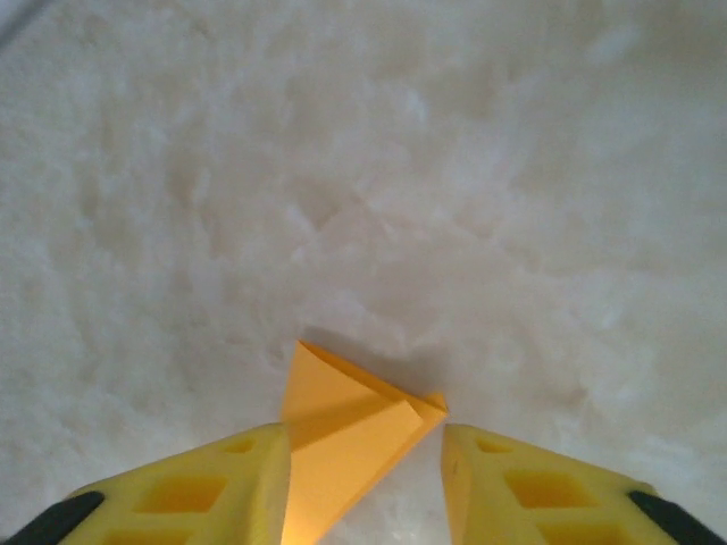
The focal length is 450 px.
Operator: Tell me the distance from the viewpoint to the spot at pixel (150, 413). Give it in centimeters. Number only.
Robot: 32.8
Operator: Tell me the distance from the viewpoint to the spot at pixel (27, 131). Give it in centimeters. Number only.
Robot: 45.6
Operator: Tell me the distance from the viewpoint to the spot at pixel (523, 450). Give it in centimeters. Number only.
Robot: 7.6
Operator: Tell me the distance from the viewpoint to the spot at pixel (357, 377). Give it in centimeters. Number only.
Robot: 21.2
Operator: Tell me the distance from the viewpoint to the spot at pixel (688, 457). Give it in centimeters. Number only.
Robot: 14.8
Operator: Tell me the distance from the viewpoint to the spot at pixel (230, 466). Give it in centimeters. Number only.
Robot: 7.1
